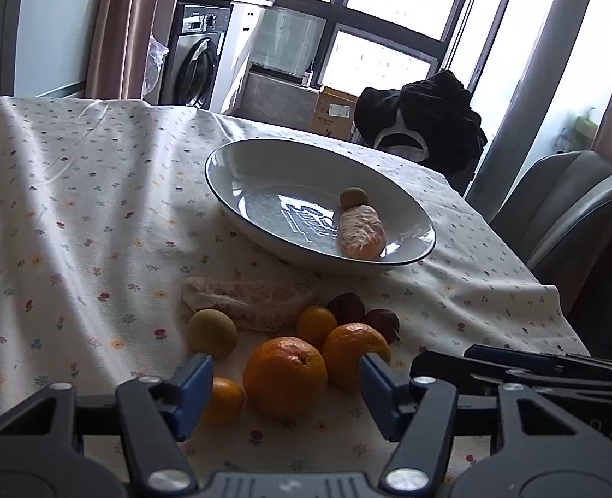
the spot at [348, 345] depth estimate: 21.4 cm
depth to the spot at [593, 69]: 102.4 cm
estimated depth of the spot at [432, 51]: 248.6 cm
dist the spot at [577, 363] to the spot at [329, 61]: 290.0 cm
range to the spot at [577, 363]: 16.7 cm
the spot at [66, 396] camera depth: 7.8 cm
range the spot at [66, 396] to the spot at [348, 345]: 15.8 cm
